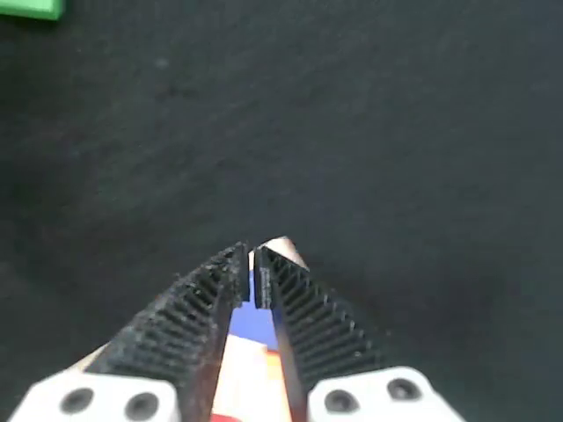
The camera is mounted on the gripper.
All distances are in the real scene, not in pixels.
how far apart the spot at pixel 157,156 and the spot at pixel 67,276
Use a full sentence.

The estimated distance from the spot at pixel 67,276 to the spot at pixel 157,156 is 6.4 cm.

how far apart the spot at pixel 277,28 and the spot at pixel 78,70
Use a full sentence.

The estimated distance from the spot at pixel 78,70 to the spot at pixel 277,28 is 8.9 cm.

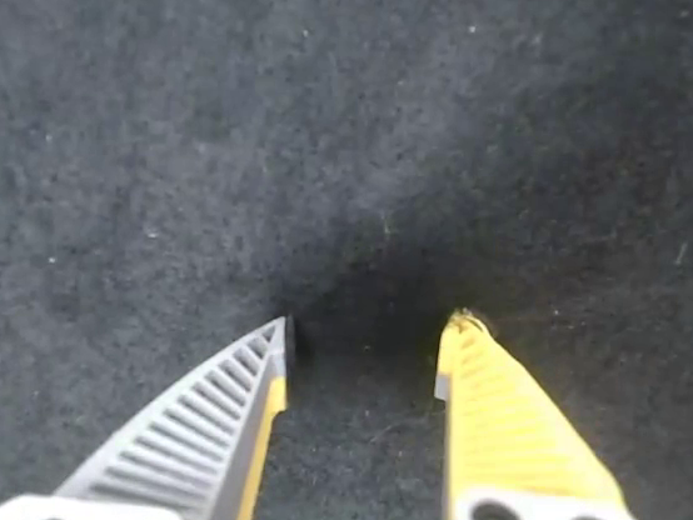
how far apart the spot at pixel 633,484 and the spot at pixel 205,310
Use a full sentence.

The estimated distance from the spot at pixel 205,310 to the spot at pixel 633,484 is 10.8 cm.

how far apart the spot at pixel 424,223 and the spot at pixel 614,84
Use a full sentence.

The estimated distance from the spot at pixel 614,84 to the spot at pixel 424,223 is 4.1 cm.

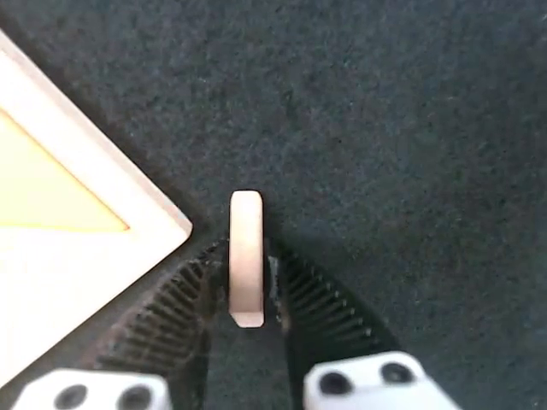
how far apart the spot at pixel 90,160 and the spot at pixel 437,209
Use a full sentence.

The estimated distance from the spot at pixel 437,209 to the spot at pixel 90,160 is 10.2 cm.

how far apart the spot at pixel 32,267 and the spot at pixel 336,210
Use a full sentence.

The estimated distance from the spot at pixel 336,210 to the spot at pixel 32,267 is 9.2 cm.

